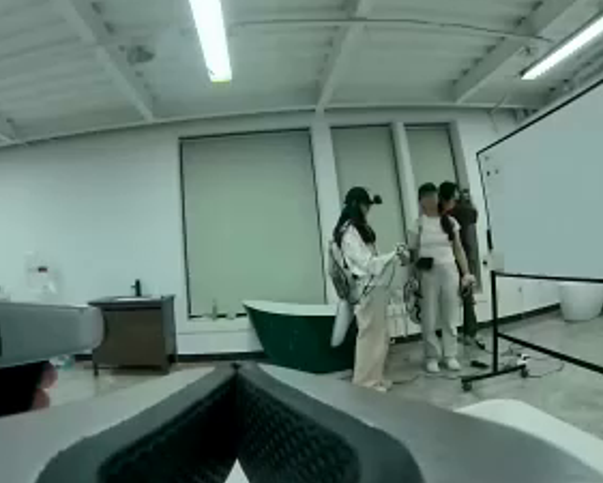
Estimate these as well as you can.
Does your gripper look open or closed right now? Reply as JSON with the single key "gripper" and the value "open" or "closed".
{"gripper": "closed"}
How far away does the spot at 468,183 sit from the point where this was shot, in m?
5.39 meters
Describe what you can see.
Past my gripper is a bright white room where three people stand near a dark green bathtub and a whiteboard on a wheeled stand, with a dark cabinet by the wall and covered windows behind.
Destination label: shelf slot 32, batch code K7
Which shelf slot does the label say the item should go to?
Shelf slot 32.
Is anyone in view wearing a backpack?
Yes, one of the people is wearing a backpack.
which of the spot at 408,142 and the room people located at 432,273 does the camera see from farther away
The spot at 408,142
